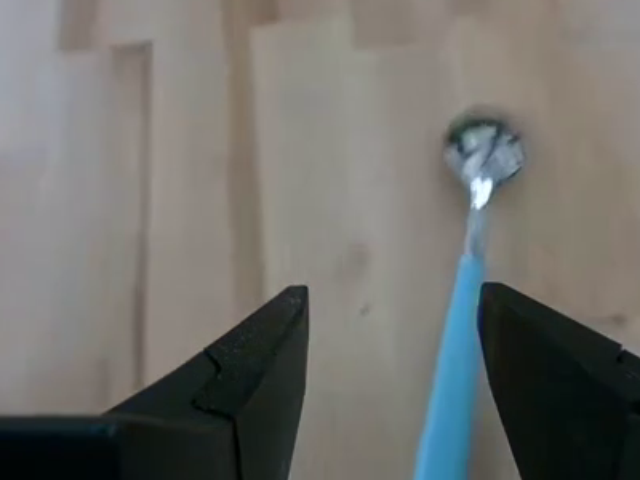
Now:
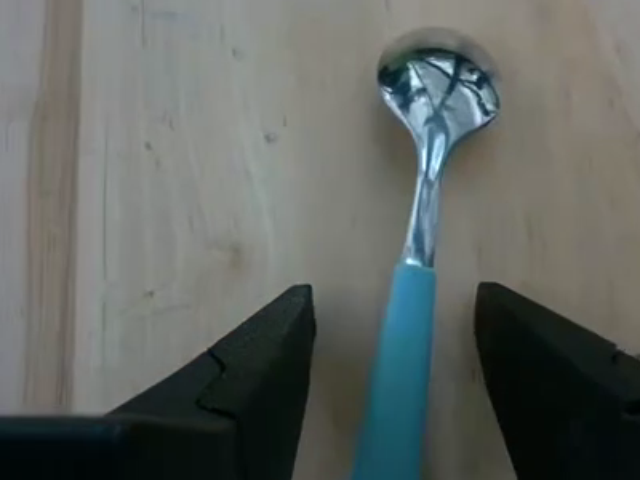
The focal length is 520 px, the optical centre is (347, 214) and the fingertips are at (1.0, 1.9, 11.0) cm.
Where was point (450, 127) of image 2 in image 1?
[494, 172]
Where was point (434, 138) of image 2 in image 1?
[484, 180]
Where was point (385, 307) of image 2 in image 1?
[452, 290]
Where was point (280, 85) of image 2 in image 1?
[378, 144]
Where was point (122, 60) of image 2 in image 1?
[280, 129]
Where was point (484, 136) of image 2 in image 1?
[514, 178]
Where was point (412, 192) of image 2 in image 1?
[467, 215]
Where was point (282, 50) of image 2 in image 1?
[379, 121]
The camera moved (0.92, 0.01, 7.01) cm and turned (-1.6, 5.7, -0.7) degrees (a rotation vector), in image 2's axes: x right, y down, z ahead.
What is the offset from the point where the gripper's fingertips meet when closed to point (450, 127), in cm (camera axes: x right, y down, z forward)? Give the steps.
In image 1: (494, 172)
Lens distortion: small
With the camera's turn undone = (494, 172) rotated by (1.6, -5.7, 0.7) degrees = (440, 160)
Shift in y = 160 - 127 = 33 px
Pixels from centre = 160 - 214 = -54 px
Depth = (focal length * move down - pixels from centre * move ahead) / shift = (520 * 0.01 - (-54) * 7.01) / 33 = (5.2 - (-378.54)) / 33 = 383.74 / 33 = 11.6 cm
Right of the camera = (x - centre x) * depth / focal length = (450 - 347) * 11.6 / 520 = 2.3 cm
Down from the camera = (y - centre y) * depth / focal length = (127 - 214) * 11.6 / 520 = -1.9 cm
From the fingertips = (right, down, depth) - fingertips = (2.3, -1.9, 11.6) - (1.0, 1.9, 11.0) = (1.3, -3.8, 0.6) cm
Would the fingertips close on that exact spot? no
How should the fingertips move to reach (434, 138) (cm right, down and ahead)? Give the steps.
In image 1: (484, 180)
Lens distortion: small
With the camera's turn undone = (484, 180) rotated by (1.6, -5.7, 0.7) degrees = (431, 168)
Shift in y = 168 - 138 = 30 px
Pixels from centre = 168 - 214 = -46 px
Depth = (focal length * move down - pixels from centre * move ahead) / shift = (520 * 0.01 - (-46) * 7.01) / 30 = (5.2 - (-322.46)) / 30 = 327.66 / 30 = 10.9 cm
Right of the camera = (x - centre x) * depth / focal length = (434 - 347) * 10.9 / 520 = 1.8 cm
Down from the camera = (y - centre y) * depth / focal length = (138 - 214) * 10.9 / 520 = -1.6 cm
From the fingertips = (right, down, depth) - fingertips = (1.8, -1.6, 10.9) - (1.0, 1.9, 11.0) = (0.8, -3.5, -0.1) cm
Would the fingertips close on that exact spot? no
